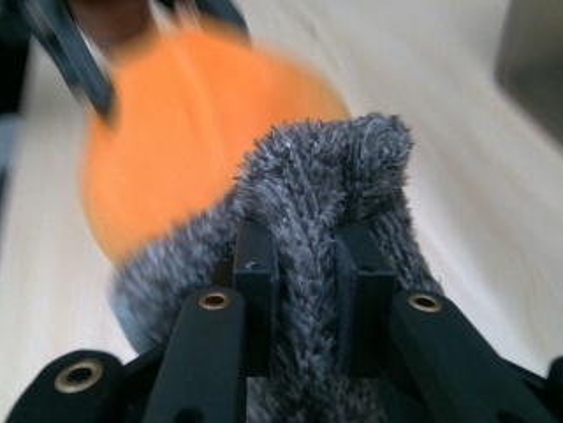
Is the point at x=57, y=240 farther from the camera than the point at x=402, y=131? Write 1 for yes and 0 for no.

1

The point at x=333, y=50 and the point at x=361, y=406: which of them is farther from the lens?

The point at x=333, y=50.

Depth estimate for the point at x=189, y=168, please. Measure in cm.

11.4 centimetres.

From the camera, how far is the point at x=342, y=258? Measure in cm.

7.7 centimetres.

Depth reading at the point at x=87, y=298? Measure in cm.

18.9 centimetres.

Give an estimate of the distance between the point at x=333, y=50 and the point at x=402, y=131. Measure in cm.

27.2 centimetres.

